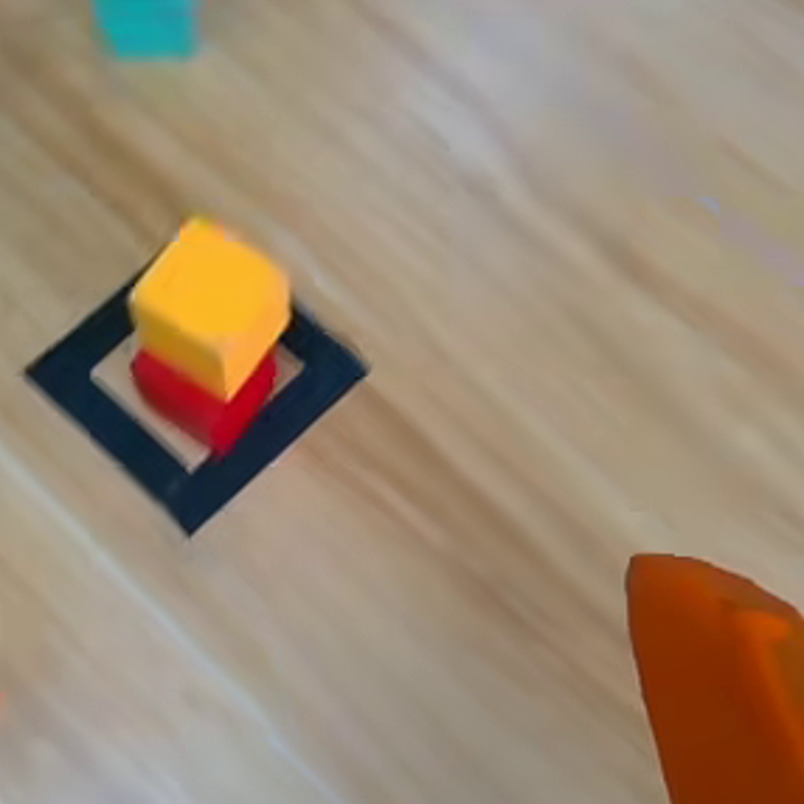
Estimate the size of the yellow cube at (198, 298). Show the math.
True span ≈ 5.1 cm
Edges: (151, 267), (270, 346)
Apparent span = √((270 - 151)² + (346 - 267)²) = 143 px
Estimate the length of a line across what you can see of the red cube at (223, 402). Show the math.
True span ≈ 4.7 cm
Edges: (147, 402), (265, 402)
Apparent span = 265 - 147 = 118 px
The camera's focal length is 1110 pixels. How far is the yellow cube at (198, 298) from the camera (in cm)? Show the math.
Distance = focal length · true span / apparent span = 1110 · 5.1 / 143 = 39.6 cm
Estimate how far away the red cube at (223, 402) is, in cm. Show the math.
Distance = focal length · true span / apparent span = 1110 · 4.7 / 118 = 44.2 cm
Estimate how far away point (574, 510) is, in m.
0.432
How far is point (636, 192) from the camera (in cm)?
46.6
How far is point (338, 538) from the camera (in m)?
0.433
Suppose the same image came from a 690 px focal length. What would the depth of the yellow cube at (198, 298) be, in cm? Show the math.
Distance = focal length · true span / apparent span = 690 · 5.1 / 143 = 24.6 cm
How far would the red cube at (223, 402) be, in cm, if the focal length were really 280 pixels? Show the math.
Distance = focal length · true span / apparent span = 280 · 4.7 / 118 = 11.2 cm
